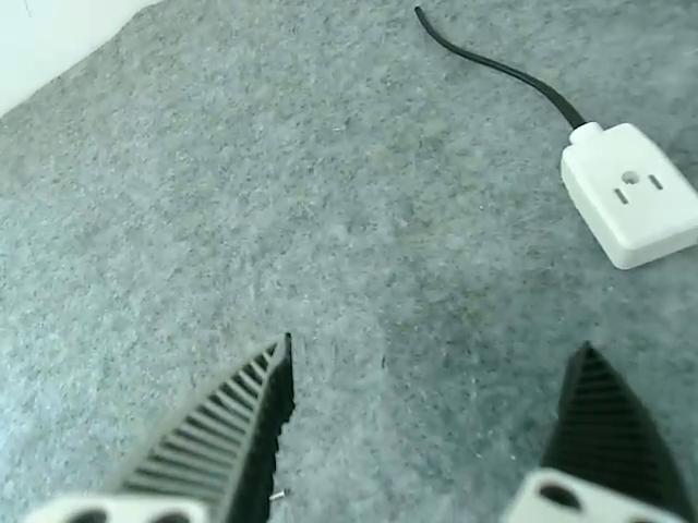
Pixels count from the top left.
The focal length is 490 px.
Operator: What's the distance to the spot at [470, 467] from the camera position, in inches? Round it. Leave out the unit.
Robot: 7
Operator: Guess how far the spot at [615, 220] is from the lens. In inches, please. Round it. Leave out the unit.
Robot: 7
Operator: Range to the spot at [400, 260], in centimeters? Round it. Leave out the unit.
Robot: 22
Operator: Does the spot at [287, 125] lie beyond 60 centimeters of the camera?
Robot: No.
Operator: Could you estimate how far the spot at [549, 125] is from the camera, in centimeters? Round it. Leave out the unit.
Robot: 21
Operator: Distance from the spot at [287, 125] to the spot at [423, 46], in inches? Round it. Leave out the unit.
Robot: 3
